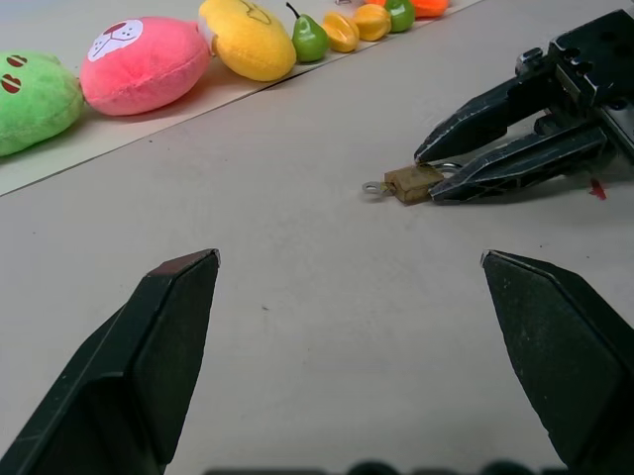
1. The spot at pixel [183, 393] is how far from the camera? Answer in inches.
about 3.0 inches
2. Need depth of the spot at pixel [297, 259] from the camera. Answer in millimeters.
about 177 millimeters
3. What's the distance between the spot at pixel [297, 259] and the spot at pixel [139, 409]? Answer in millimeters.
about 120 millimeters
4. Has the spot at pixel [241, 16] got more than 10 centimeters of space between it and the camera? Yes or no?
yes
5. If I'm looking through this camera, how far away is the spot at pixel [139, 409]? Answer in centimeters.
about 6.0 centimeters
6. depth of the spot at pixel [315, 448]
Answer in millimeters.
about 123 millimeters
